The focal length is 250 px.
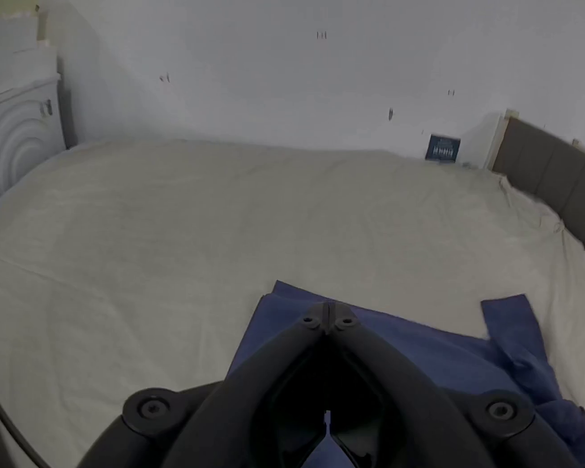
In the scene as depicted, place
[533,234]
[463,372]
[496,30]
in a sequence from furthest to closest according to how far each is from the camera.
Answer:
[496,30], [533,234], [463,372]

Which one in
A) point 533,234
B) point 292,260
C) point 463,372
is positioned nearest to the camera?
point 463,372

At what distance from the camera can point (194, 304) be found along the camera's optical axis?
375 mm

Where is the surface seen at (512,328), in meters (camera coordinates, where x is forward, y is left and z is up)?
(0.322, -0.379, -0.190)

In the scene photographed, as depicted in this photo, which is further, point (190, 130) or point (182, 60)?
point (190, 130)

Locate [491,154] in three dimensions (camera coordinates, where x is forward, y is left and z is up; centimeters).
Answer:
(93.8, -97.3, 36.4)

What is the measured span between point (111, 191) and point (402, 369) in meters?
0.76

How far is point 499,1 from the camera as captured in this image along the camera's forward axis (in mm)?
508

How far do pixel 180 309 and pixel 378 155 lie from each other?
2.922 feet

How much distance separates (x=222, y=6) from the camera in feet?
2.22

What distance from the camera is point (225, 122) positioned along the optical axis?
3.176 ft

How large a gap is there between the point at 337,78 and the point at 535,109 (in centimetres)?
113.0

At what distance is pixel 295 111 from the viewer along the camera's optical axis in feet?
3.06

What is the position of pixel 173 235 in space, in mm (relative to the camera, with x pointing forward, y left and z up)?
(490, 244, -10)

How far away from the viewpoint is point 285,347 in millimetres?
83

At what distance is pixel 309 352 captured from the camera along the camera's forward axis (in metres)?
0.08

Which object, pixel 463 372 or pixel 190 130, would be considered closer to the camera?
pixel 463 372

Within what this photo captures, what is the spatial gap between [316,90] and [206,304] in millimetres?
861

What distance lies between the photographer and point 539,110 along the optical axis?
0.80 meters

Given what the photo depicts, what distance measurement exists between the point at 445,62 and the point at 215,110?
100.1cm

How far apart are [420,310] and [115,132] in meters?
1.39

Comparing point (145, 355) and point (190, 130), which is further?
point (190, 130)

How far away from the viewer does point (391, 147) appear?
1.01m
